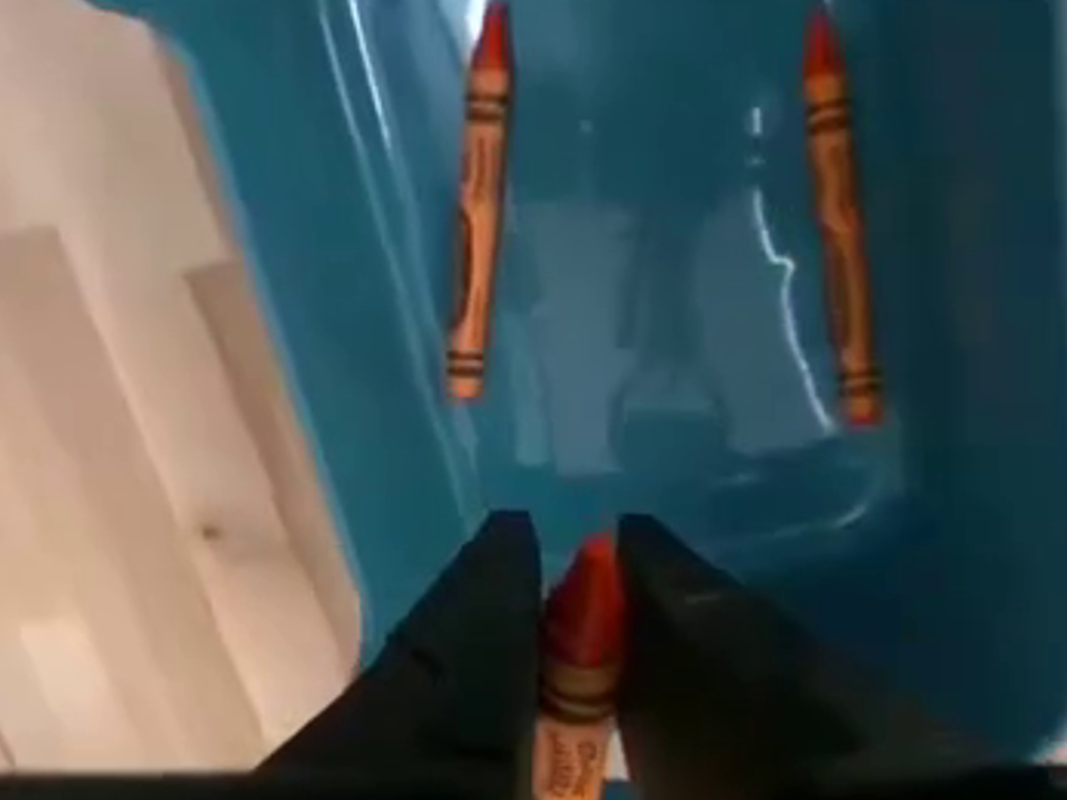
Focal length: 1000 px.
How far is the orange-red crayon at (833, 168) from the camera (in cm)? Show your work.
Physical size ≈ 9.3 cm
Endpoints: (816, 10), (863, 426)
Size in pixels = √((863 - 816)² + (426 - 10)²) = 419 px
Distance = focal length · physical size / size in pixels = 1000 · 9.3 / 419 = 22.2 cm
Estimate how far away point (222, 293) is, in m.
0.257
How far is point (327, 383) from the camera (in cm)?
21.6
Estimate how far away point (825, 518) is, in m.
0.244
